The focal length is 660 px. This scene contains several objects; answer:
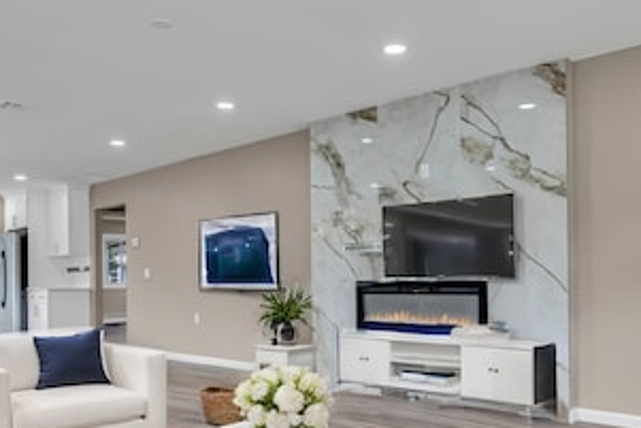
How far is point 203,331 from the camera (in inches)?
314

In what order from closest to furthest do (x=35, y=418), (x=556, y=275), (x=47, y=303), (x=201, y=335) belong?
(x=35, y=418)
(x=556, y=275)
(x=201, y=335)
(x=47, y=303)

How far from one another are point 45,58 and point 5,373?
2306 mm

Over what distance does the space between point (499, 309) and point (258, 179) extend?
3.32 m

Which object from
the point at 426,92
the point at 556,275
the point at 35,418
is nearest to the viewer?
the point at 35,418

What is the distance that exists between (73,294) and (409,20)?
760 centimetres

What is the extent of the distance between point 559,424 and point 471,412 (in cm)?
67

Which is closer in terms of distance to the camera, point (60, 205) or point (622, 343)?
point (622, 343)

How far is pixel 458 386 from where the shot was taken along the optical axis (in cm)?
514

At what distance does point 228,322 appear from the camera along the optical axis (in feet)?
25.1

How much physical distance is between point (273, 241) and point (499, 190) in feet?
9.07

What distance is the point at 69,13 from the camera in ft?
12.9

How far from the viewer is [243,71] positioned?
5058mm

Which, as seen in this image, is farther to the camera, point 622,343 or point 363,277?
point 363,277

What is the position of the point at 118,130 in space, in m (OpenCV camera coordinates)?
(-2.07, -0.83, 6.83)

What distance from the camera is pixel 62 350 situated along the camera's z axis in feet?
13.0

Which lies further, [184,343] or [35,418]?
[184,343]

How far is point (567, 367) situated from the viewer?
4.72m

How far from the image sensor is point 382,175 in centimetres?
601

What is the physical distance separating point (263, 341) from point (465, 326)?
260 centimetres

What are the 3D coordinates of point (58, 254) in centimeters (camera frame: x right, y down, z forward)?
(-402, 64, 1008)

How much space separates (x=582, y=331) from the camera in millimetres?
4763

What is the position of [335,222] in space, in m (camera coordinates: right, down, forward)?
(0.14, 0.10, 6.38)
